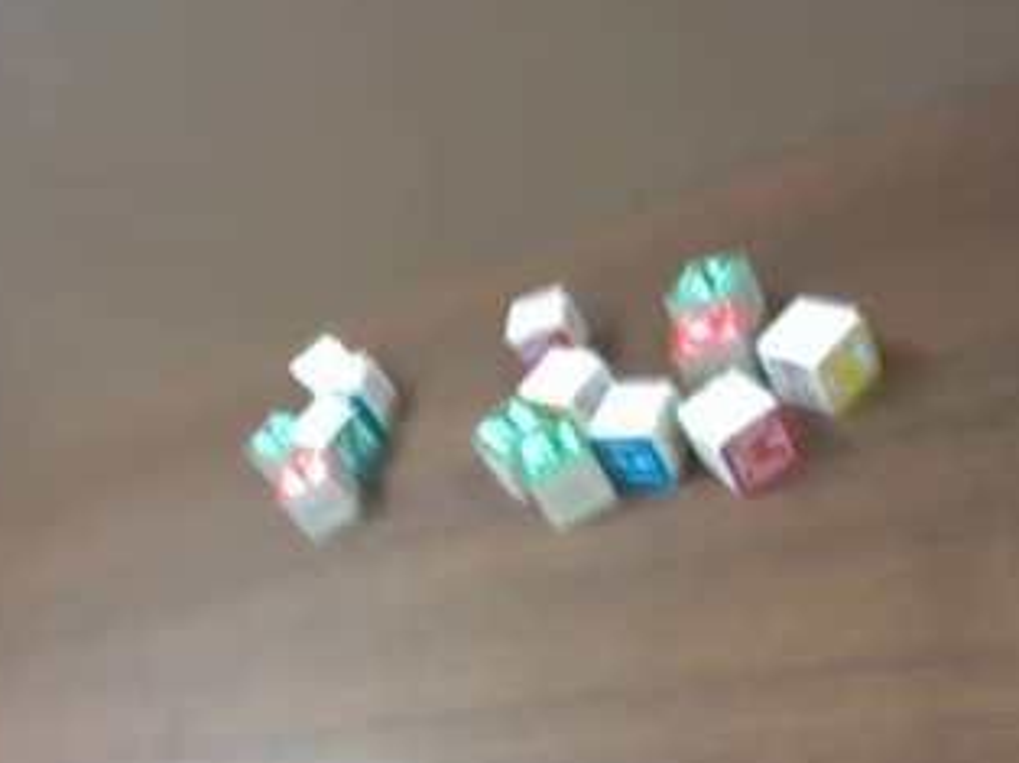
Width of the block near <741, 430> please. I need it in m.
0.036
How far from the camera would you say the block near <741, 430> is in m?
0.393
